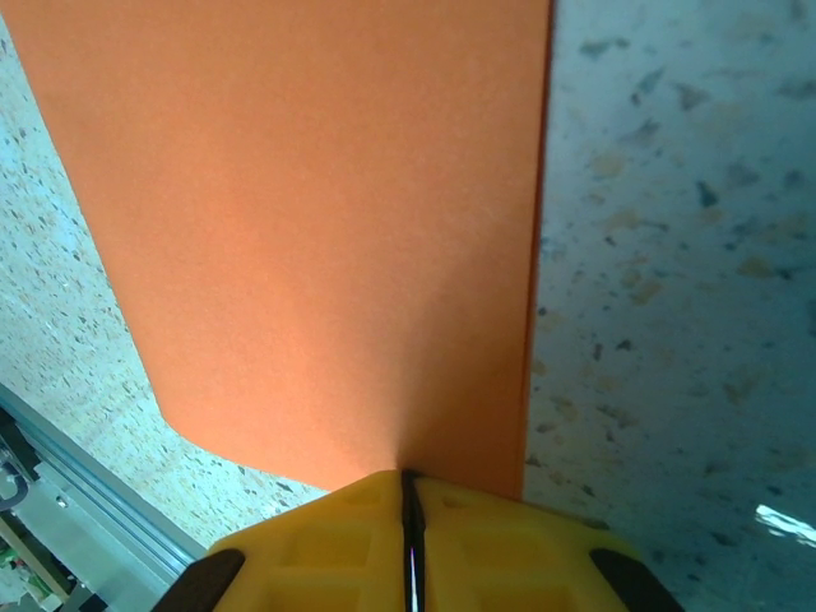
the smooth orange sheet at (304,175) horizontal side vs hand: Left
the smooth orange sheet up/down from approach axis (gripper frame): Up 5.9 cm
